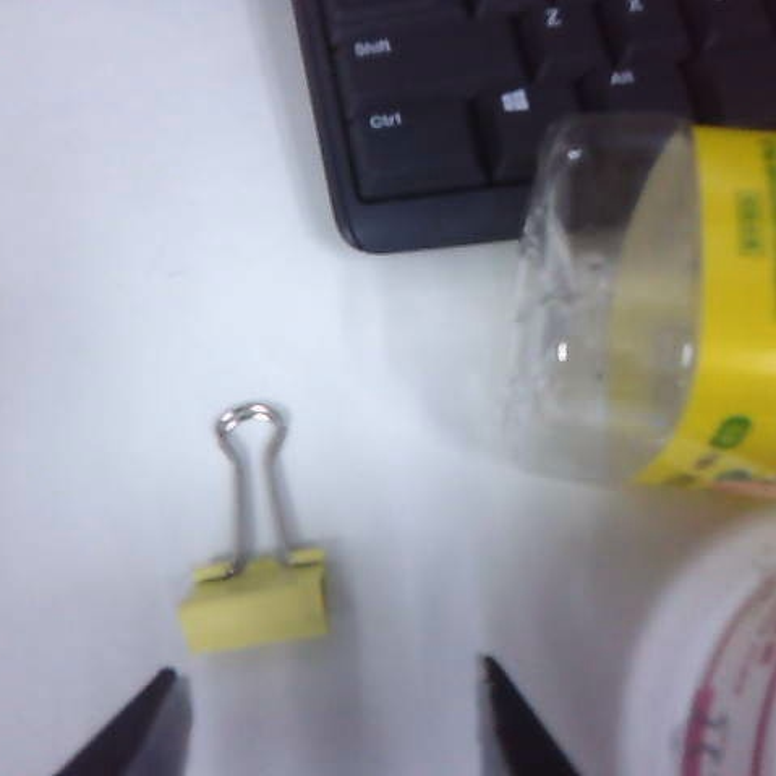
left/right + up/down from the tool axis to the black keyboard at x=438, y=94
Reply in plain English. Move the gripper 0.016 metres to the right and 0.058 metres up.
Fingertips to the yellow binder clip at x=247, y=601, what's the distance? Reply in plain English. Distance is 0.042 metres.
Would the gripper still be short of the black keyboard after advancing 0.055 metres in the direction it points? Yes.
